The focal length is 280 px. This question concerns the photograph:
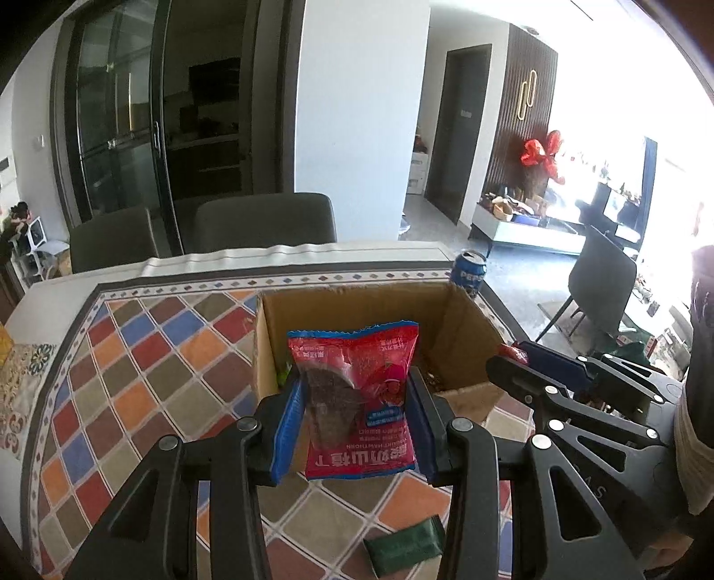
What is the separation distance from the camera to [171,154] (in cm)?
229.3

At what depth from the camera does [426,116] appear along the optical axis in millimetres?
2888

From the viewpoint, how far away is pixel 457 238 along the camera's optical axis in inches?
97.87

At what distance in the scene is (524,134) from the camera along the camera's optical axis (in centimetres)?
179.3

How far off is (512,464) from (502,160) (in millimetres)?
2705

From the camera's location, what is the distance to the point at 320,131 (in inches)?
42.61

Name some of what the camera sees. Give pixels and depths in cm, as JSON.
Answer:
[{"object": "pink snack bag", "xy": [357, 397], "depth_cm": 11.1}]

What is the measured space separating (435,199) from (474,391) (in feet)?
11.421

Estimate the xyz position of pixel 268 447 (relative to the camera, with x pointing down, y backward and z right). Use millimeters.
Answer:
(44, -73, -26)

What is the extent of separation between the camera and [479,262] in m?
0.446

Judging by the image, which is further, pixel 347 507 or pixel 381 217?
pixel 381 217

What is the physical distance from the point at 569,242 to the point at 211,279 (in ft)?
10.707

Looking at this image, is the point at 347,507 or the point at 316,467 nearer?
the point at 316,467

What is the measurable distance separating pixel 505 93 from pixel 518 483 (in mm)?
2680

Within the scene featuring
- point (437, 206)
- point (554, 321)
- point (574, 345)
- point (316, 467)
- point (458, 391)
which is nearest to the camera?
point (316, 467)

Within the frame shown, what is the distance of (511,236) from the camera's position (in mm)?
2090

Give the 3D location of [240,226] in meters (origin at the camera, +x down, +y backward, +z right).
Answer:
(-0.189, -0.620, -0.279)

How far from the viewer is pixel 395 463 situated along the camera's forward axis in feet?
0.374
